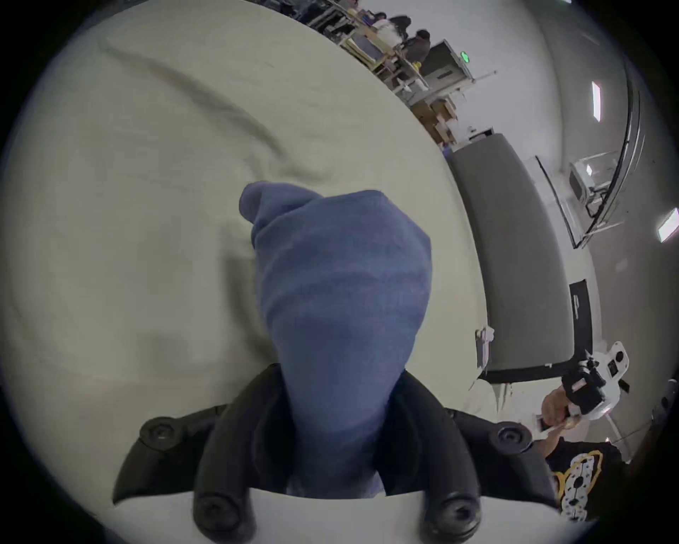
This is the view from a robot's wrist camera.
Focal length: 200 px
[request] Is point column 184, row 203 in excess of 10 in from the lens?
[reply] no
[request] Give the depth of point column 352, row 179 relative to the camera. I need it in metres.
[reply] about 0.292 m
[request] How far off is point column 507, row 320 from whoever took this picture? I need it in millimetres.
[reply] about 779 mm
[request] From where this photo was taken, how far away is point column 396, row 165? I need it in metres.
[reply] about 0.435 m
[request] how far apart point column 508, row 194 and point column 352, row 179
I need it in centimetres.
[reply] about 115.5 cm
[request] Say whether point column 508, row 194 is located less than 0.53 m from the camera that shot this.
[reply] no
